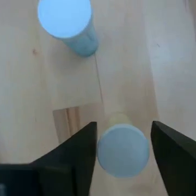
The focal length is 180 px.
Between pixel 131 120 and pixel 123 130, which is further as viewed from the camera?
pixel 131 120

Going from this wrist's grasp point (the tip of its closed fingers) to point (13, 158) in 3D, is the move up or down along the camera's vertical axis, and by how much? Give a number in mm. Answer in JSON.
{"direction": "down", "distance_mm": 33}

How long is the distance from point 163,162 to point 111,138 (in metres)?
0.028

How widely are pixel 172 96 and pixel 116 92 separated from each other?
4.7cm

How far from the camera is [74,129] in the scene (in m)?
0.151

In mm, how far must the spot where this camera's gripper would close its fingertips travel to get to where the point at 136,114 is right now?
41

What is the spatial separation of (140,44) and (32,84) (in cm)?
9.6

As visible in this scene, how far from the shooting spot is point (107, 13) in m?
0.144

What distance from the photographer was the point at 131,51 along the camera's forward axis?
14.4 centimetres

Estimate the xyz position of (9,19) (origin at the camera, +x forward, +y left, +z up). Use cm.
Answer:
(15.2, 7.4, 6.6)

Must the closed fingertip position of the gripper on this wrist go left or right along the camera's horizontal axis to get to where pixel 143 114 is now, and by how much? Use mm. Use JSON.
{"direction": "right", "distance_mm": 20}

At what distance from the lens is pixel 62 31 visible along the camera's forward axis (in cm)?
8.7

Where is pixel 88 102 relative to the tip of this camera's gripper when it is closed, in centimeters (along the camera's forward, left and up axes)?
(4.1, 2.5, 1.6)

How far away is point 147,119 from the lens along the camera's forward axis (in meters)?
0.145

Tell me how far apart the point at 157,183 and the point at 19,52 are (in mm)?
162

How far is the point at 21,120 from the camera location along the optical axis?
15.5 cm

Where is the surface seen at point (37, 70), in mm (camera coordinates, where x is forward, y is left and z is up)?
(152, 51, 23)

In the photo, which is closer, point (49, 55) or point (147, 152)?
point (147, 152)

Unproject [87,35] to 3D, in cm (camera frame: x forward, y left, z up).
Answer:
(10.0, 0.5, 3.5)

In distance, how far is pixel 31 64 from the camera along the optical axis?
0.152 meters

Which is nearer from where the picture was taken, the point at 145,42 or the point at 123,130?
the point at 123,130

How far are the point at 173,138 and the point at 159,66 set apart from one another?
8.0 centimetres

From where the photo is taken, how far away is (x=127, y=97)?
14.6cm

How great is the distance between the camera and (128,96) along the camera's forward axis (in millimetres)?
145
